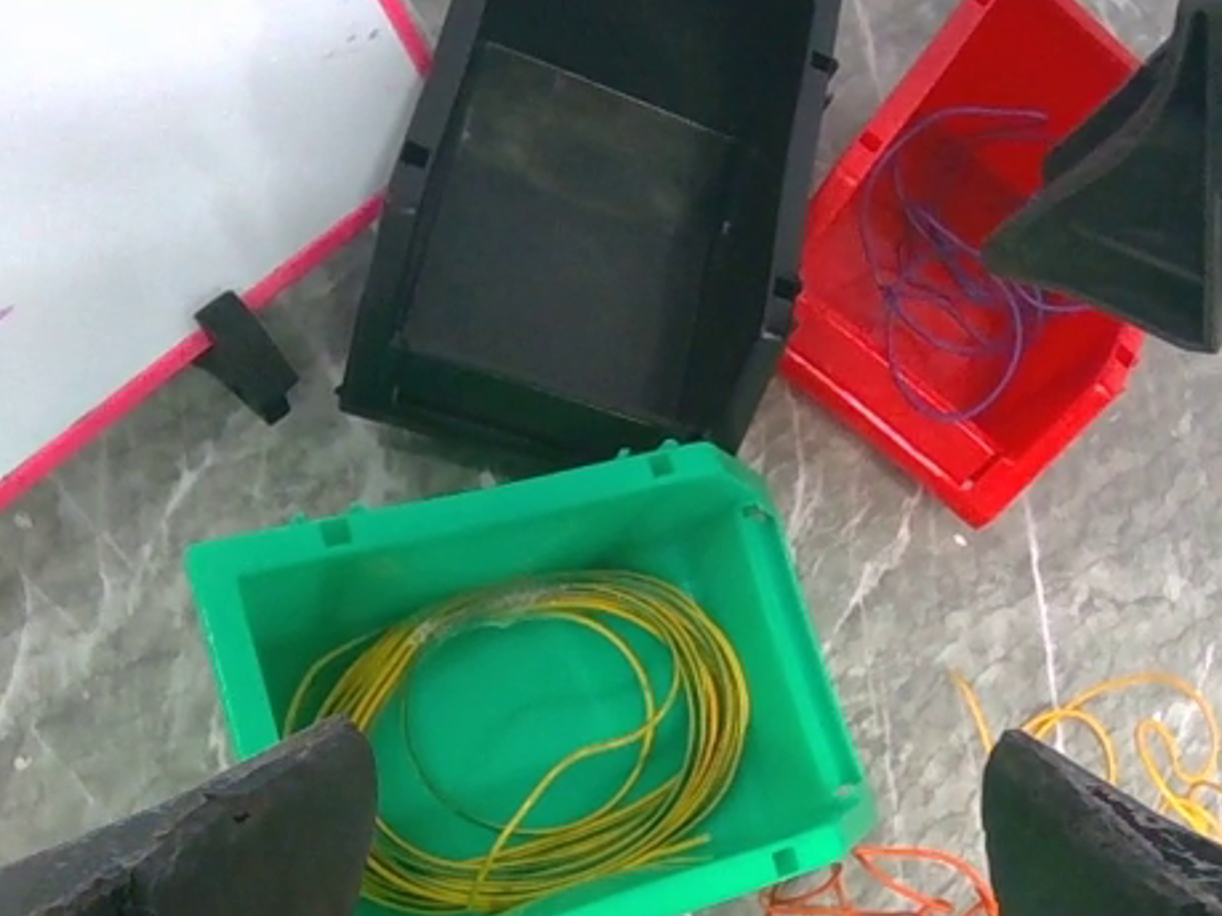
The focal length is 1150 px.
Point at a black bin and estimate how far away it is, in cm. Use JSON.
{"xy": [579, 296], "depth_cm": 41.2}
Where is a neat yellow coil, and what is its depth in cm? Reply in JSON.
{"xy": [634, 832], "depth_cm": 36.2}
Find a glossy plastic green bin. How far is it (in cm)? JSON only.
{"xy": [523, 690], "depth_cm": 36.6}
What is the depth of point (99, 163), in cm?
29.4
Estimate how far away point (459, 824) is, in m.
0.349
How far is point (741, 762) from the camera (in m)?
0.378
